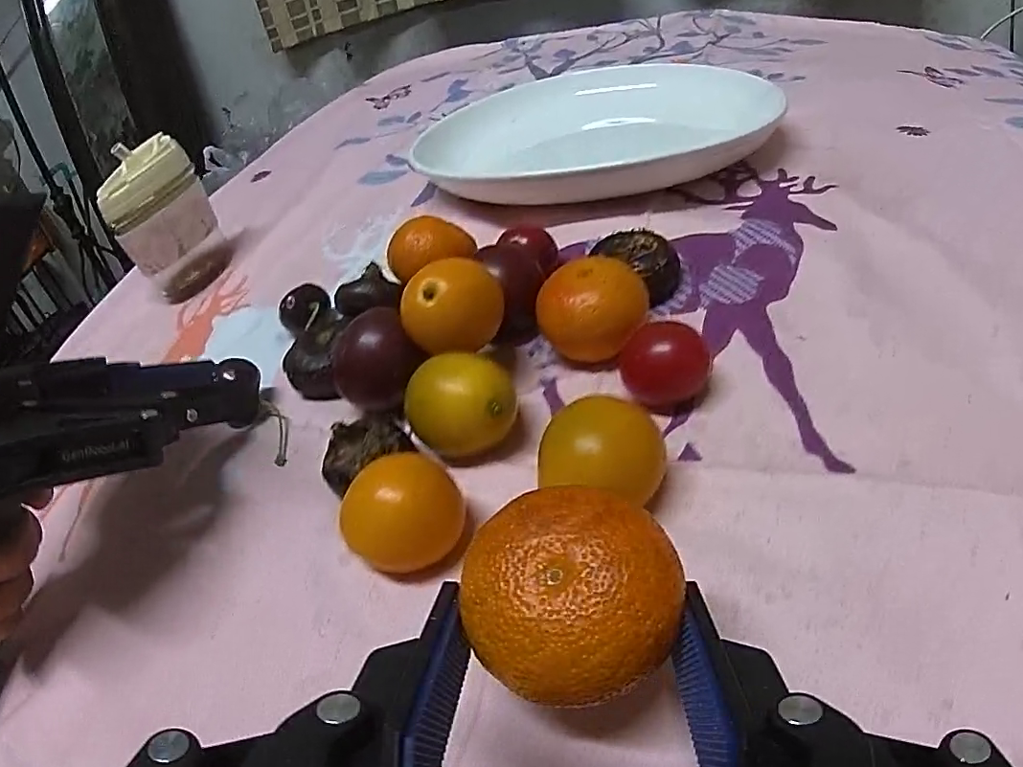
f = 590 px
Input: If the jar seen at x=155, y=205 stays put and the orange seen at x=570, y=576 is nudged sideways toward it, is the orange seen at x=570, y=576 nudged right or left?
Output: Left.
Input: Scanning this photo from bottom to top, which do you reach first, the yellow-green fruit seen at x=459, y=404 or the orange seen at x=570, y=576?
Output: The orange.
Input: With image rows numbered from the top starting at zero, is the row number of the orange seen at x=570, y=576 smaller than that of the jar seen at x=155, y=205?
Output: No.
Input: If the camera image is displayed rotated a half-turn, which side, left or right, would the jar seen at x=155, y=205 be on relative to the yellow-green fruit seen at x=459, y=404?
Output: Right.
